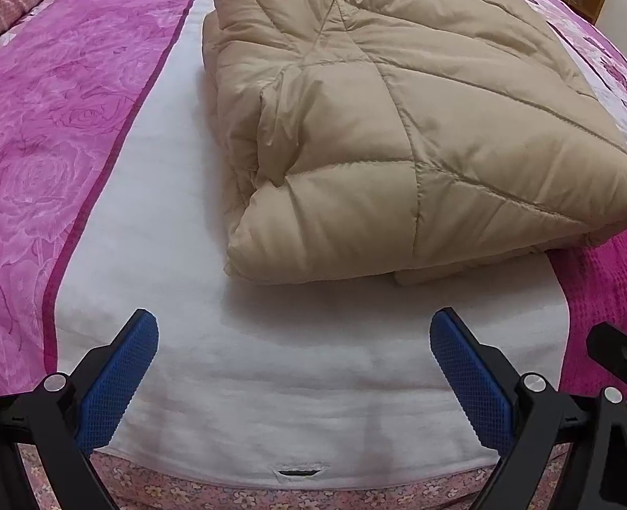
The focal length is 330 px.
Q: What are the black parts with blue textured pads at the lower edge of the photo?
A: Gripper fingers
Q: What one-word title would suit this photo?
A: Bedding
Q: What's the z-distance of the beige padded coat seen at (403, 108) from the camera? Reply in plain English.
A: The camera depth at the beige padded coat seen at (403, 108) is 113 millimetres.
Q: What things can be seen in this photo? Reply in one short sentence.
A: A folded beige quilted item lies on white, pink and floral fabric, with black and blue gripper fingers in front.
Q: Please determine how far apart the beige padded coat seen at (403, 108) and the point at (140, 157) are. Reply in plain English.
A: Between the beige padded coat seen at (403, 108) and the point at (140, 157), the distance is 173 millimetres.
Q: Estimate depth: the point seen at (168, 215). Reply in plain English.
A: The range from the camera to the point seen at (168, 215) is 176 millimetres.
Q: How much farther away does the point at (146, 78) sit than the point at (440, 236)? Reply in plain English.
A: From the camera, the point at (146, 78) is more distant than the point at (440, 236) by 132 millimetres.
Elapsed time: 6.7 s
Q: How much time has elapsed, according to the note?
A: 6.7 s
